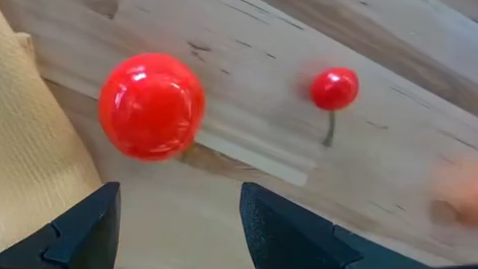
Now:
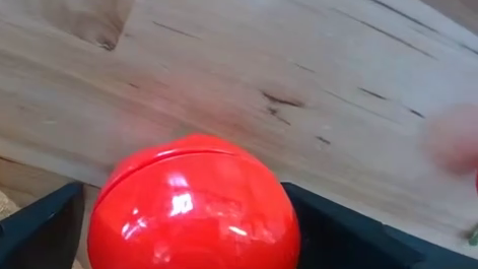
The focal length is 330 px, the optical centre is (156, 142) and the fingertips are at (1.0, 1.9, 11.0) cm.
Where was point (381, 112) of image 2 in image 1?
[252, 55]
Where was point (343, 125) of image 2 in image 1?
[233, 62]
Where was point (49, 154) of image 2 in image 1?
[78, 79]
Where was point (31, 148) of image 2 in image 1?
[69, 76]
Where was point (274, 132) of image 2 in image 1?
[197, 66]
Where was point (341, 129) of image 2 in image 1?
[232, 64]
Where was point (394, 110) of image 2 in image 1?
[259, 54]
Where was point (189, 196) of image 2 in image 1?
[147, 74]
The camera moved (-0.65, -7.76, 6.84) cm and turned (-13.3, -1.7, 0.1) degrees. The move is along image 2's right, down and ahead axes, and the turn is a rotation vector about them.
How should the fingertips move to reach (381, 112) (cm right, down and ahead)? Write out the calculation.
In image 1: (252, 55)
Lens distortion: small
Corrected for the turn = (252, 55) rotated by (13.3, 1.7, -0.1) degrees = (272, -36)
Shift in y = -36 - 112 = -148 px
Pixels from centre = -36 - 142 = -178 px
Depth = (focal length * move down - pixels from centre * move ahead) / shift = (330 * (-7.76) - (-178) * 6.84) / (-148) = (-2560.8 - (-1217.52)) / (-148) = -1343.28 / (-148) = 9.1 cm
Right of the camera = (x - centre x) * depth / focal length = (381 - 156) * 9.1 / 330 = 6.2 cm
Down from the camera = (y - centre y) * depth / focal length = (112 - 142) * 9.1 / 330 = -0.8 cm
Offset = (right, down, depth) - fingertips = (6.2, -0.8, 9.1) - (1.0, 1.9, 11.0) = (5.2, -2.7, -1.9) cm
If I closed now, would that point be between the fingertips? no
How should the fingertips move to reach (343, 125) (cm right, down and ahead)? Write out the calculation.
In image 1: (233, 62)
Lens distortion: small
Corrected for the turn = (233, 62) rotated by (13.3, 1.7, -0.1) degrees = (251, -27)
Shift in y = -27 - 125 = -152 px
Pixels from centre = -27 - 142 = -169 px
Depth = (focal length * move down - pixels from centre * move ahead) / shift = (330 * (-7.76) - (-169) * 6.84) / (-152) = (-2560.8 - (-1155.96)) / (-152) = -1404.84 / (-152) = 9.2 cm
Right of the camera = (x - centre x) * depth / focal length = (343 - 156) * 9.2 / 330 = 5.2 cm
Down from the camera = (y - centre y) * depth / focal length = (125 - 142) * 9.2 / 330 = -0.5 cm
Offset = (right, down, depth) - fingertips = (5.2, -0.5, 9.2) - (1.0, 1.9, 11.0) = (4.2, -2.4, -1.8) cm
If I closed now, would that point be between the fingertips? no
